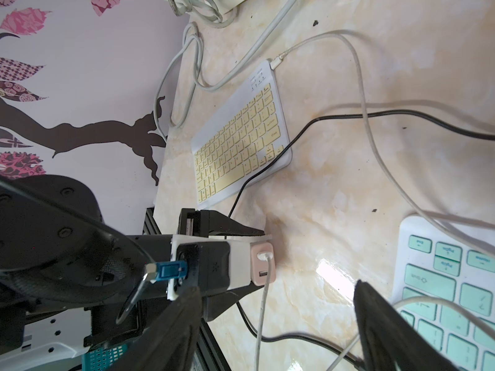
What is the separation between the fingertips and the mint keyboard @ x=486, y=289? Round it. 6 inches
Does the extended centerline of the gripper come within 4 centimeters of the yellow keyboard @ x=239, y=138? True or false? false
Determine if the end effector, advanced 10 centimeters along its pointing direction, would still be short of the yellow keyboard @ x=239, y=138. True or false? true
